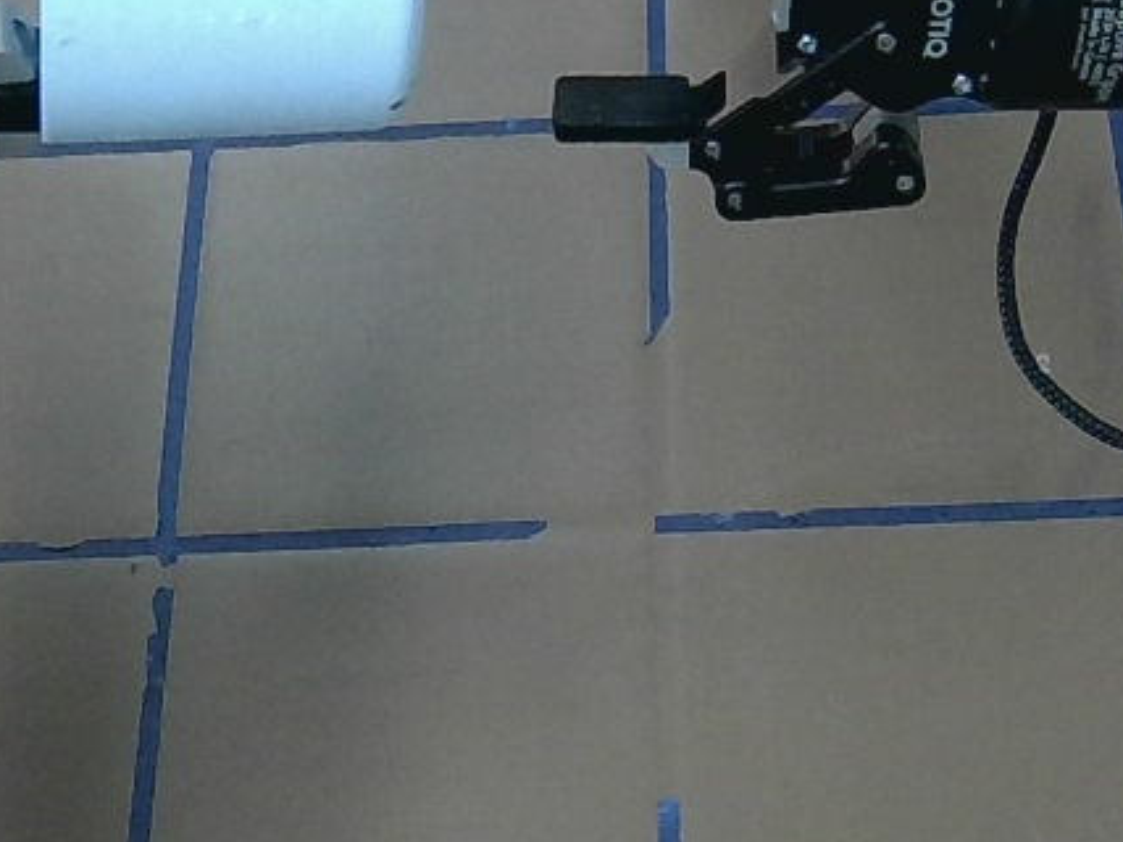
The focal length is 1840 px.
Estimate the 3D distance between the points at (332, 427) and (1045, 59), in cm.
52.6
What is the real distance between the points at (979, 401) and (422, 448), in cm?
27.5
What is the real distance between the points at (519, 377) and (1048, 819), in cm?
33.5
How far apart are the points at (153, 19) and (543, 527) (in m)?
0.496
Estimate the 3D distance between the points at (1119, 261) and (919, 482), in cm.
16.6
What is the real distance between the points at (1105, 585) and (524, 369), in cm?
30.3
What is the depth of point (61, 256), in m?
0.969
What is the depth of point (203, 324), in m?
0.945
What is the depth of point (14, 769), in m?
0.853
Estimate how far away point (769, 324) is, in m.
0.926
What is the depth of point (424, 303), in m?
0.943
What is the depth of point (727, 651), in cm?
85.5
